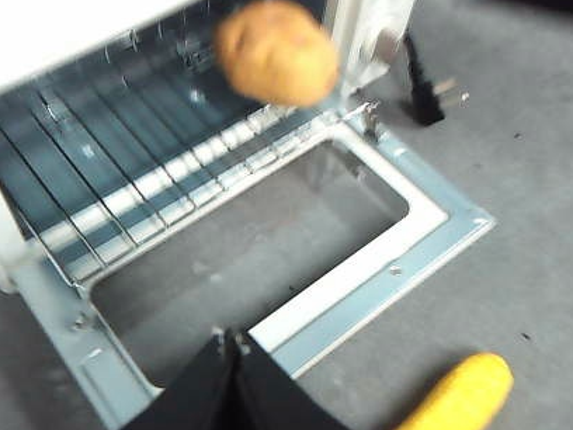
**Question:** Check whether the distance from the camera to the surface at (138, 7) is below 200 millimetres. Return JSON.
**Answer:** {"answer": false}

**Question:** depth of the surface at (290, 346)
[millimeters] Return JSON.
**Answer:** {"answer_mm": 398}

**Question:** Depth to the surface at (68, 326), please. [millimeters] Return JSON.
**Answer:** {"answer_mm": 395}

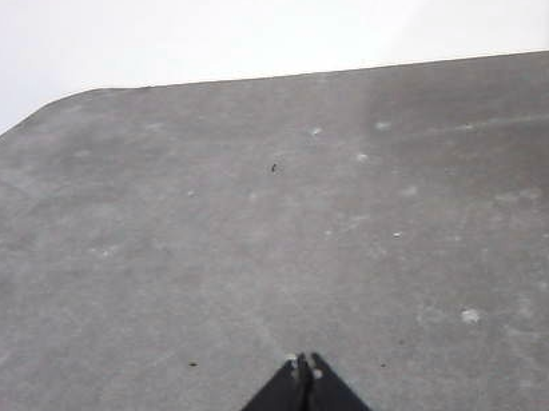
**Question:** Check whether the distance from the camera to the surface at (185, 370) is below 200 millimetres. Return JSON.
**Answer:** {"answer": false}

**Question:** depth of the surface at (139, 232)
[millimeters] Return JSON.
**Answer:** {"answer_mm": 471}

**Question:** Depth to the surface at (537, 408), please. [millimeters] Return JSON.
**Answer:** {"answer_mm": 263}

